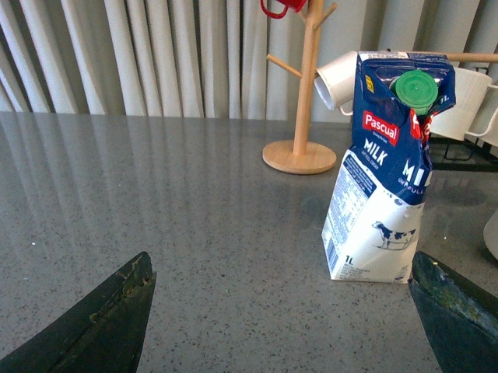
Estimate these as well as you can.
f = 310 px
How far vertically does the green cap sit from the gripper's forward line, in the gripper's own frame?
up by 0.9 inches

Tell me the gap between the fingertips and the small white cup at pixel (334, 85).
approx. 16.1 inches

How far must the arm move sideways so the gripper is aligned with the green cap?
right by 4.3 inches

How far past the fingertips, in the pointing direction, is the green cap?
approx. 5.9 inches

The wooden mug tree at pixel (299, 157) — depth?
approx. 20.7 inches

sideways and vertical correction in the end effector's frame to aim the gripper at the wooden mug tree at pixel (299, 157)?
right by 3.0 inches, down by 5.7 inches

